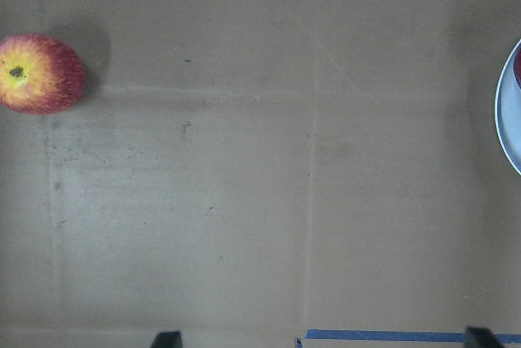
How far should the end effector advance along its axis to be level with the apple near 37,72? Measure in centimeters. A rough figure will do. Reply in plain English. Projected onto the approach axis, the distance from the fingertips to the apple near 37,72 comes to 22cm.
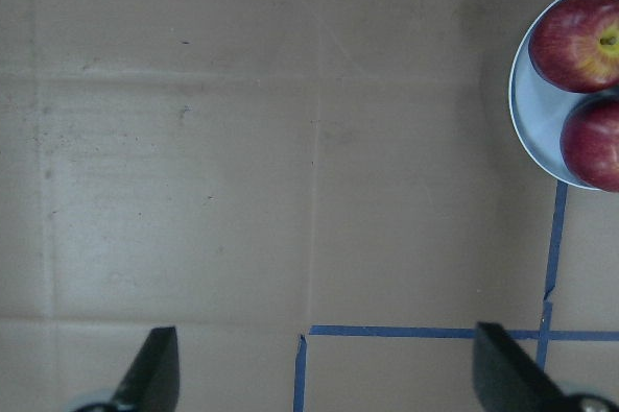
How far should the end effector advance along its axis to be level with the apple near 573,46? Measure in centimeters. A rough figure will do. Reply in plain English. Projected onto the approach axis, the distance from the fingertips to the apple near 573,46 comes to 21cm.
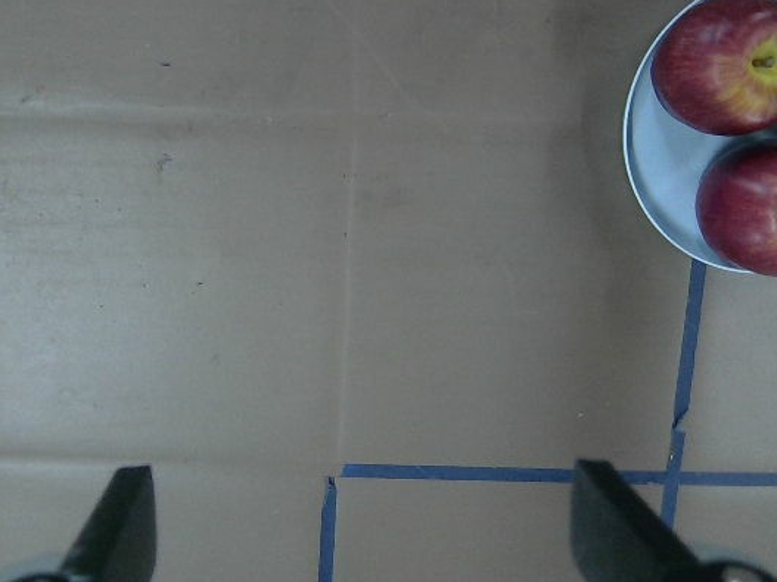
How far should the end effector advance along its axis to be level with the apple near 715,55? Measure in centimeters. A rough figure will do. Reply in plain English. Projected onto the approach axis, the distance from the fingertips to the apple near 715,55 comes to 21cm.
